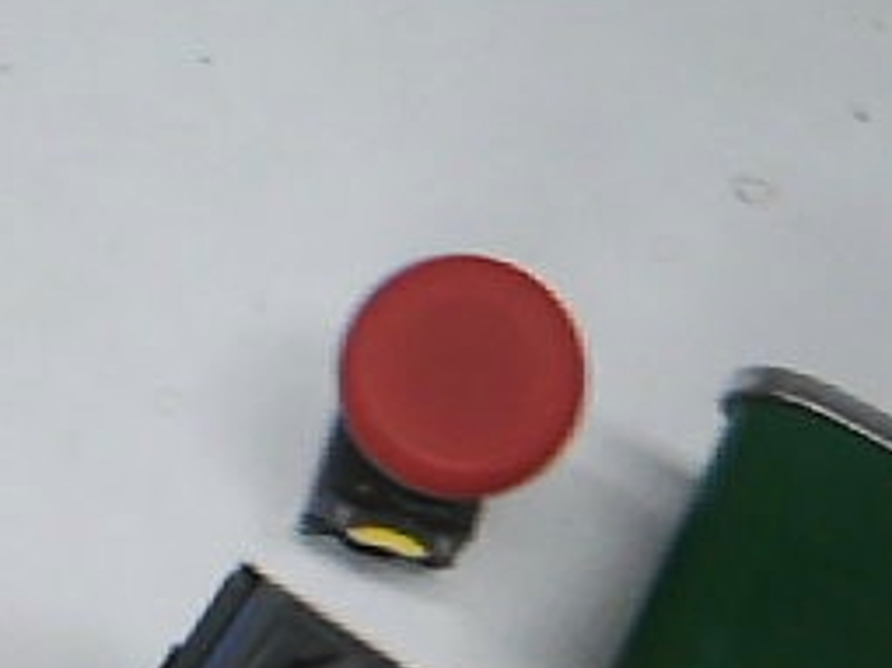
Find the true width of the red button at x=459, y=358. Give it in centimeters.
Approximately 3.7 cm

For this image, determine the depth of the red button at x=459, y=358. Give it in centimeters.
Approximately 25.9 cm

